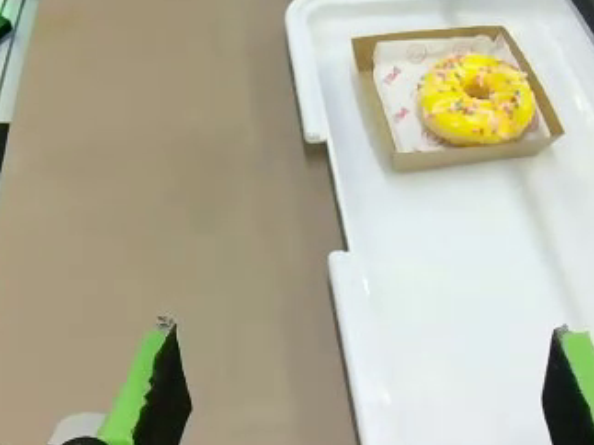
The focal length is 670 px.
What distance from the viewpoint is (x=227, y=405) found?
401 mm

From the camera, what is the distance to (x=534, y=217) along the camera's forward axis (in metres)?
0.47

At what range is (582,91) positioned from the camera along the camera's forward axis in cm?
53.9

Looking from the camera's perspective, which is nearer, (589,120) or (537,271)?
(537,271)

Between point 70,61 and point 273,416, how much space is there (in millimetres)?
367

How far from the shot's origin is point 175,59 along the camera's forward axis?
56.9 cm

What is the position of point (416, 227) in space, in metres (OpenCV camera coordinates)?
(0.084, 0.004, 0.466)

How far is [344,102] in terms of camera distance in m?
0.53

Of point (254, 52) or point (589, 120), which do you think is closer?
point (589, 120)

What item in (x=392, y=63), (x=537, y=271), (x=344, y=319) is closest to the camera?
(x=344, y=319)

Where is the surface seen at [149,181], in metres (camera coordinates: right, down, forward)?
(-0.111, -0.030, 0.495)

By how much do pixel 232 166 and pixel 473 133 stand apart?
18.3 cm

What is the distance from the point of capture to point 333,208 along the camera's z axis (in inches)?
18.96

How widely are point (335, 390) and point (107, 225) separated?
202mm

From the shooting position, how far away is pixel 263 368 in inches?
16.32

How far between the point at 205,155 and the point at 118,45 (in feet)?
0.53

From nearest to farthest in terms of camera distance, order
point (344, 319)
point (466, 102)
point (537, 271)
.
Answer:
point (344, 319)
point (537, 271)
point (466, 102)

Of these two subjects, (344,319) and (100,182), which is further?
(100,182)

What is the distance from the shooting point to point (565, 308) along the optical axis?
1.404 ft

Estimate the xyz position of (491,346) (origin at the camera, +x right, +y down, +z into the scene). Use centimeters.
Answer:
(12.5, 8.2, 41.4)

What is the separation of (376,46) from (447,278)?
8.34 inches

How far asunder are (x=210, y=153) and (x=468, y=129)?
19.7 cm

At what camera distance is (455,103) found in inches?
19.45
